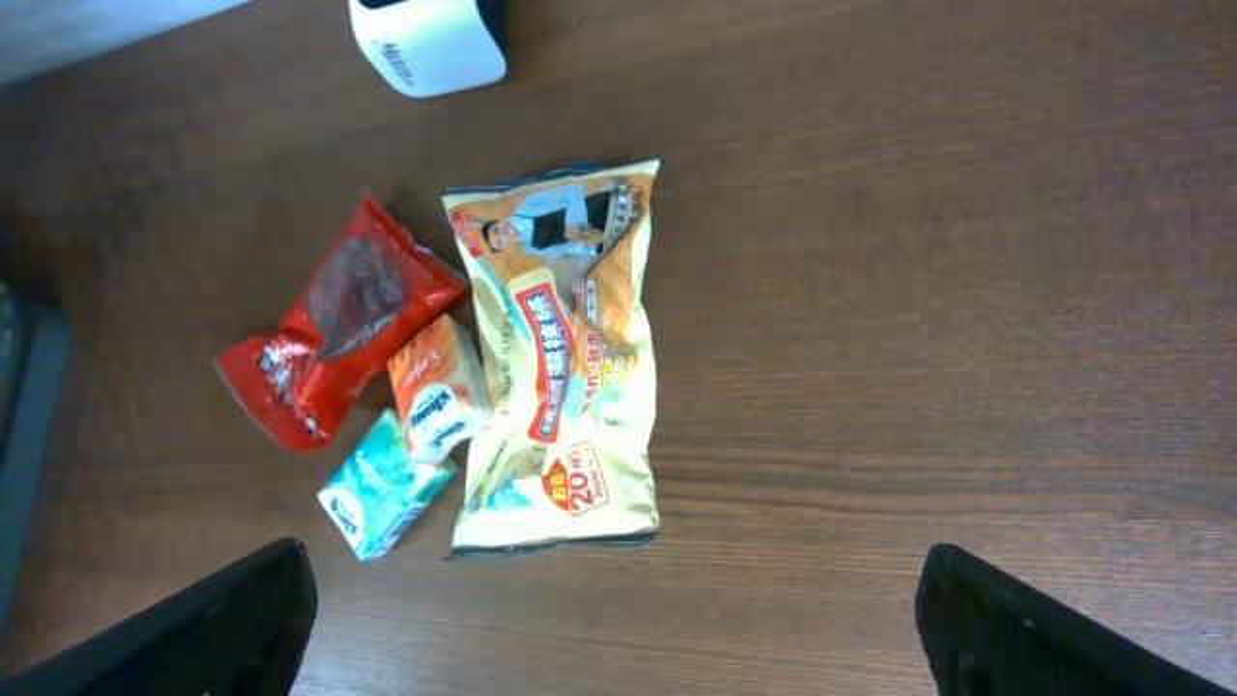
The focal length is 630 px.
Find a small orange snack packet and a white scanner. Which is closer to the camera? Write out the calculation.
Small orange snack packet: pixel (435, 366), depth ≈ 35.0 cm
White scanner: pixel (431, 39), depth ≈ 38.9 cm
Comparison: 35.0 < 38.9
Closer: small orange snack packet
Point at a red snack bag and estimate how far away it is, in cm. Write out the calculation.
Pixel: (379, 290)
Edges: (255, 419), (413, 241)
Span in pixels = √((413 - 255)² + (419 - 241)²) = 238 px
Physical span ≈ 15.0 cm
Depth = focal length · physical span / span in pixels = 630 · 15.0 / 238 = 39.7 cm
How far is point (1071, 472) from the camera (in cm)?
27.6
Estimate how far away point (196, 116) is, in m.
0.54
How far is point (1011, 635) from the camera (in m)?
0.07
